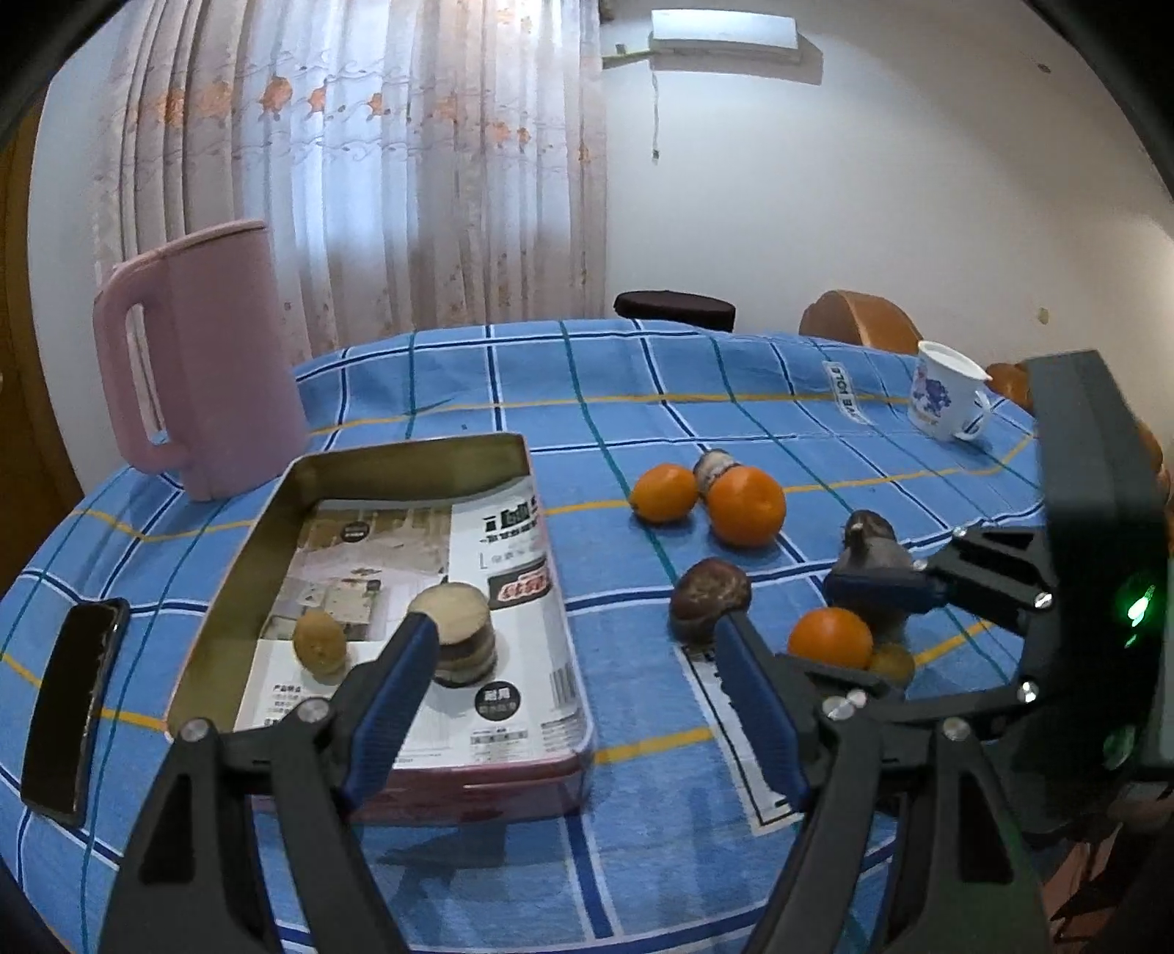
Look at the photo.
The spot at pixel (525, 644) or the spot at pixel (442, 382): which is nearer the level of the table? spot at pixel (525, 644)
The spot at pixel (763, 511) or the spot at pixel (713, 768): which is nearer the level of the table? spot at pixel (713, 768)
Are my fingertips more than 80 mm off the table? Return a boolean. false
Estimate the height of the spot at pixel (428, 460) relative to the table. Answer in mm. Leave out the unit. 29
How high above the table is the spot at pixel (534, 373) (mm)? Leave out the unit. 23
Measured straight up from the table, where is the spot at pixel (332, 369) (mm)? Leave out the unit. 40
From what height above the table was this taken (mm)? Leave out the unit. 161
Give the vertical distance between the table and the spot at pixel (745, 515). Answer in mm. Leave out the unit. 24
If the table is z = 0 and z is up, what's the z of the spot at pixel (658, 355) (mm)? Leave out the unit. 36
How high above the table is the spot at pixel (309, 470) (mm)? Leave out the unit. 35
